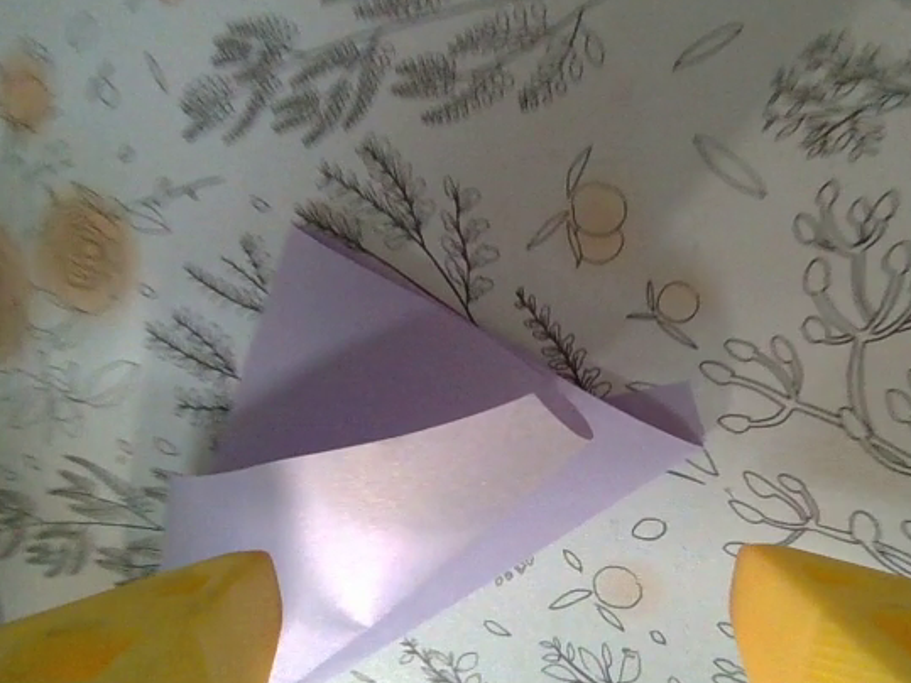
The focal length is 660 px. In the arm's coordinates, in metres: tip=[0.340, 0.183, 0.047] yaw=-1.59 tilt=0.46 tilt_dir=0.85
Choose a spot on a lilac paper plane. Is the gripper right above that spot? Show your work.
Lilac paper plane: pixel (404, 457)
Spot straight below the gripper: (564, 497)
Offset right in the picture ≈ -0.023 m
Offset up in the picture ≈ 0.012 m
Picture right, in the arm's axes = (cos(yaw), sin(yaw)) = (cos(-1.59), sin(-1.59)) = (-0.019, -1.000)
Picture up, in the arm's axes = (-sin(yaw), cos(yaw)) = (1.000, -0.019)
Move = offset right × picture right + offset up × picture up = -0.023 × (-0.019, -1.000) + 0.012 × (1.000, -0.019) = (0.012, 0.023) m
Target = tip + move = (0.340, 0.183) + (0.012, 0.023) = (0.352, 0.206) m
Length of the move = √(0.012² + 0.023²) = 0.026 m
Lined up (within 0.02 m)? 0.026 ≥ 0.02, so no
